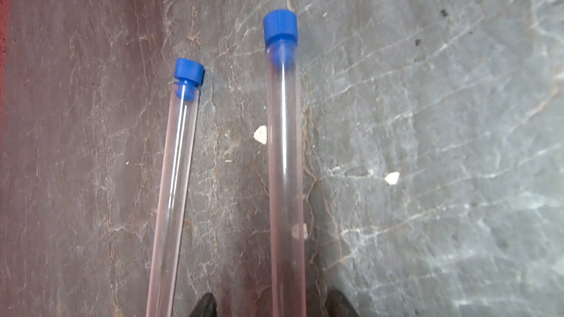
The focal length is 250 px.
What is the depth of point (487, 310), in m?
0.077
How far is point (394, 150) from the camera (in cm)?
9.3
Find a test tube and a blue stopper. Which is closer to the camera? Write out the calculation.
Test tube: at (189, 72), depth ≈ 13.9 cm
Blue stopper: at (281, 19), depth ≈ 10.6 cm
Depths: 10.6 < 13.9
Closer to the camera: blue stopper
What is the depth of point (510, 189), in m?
0.076
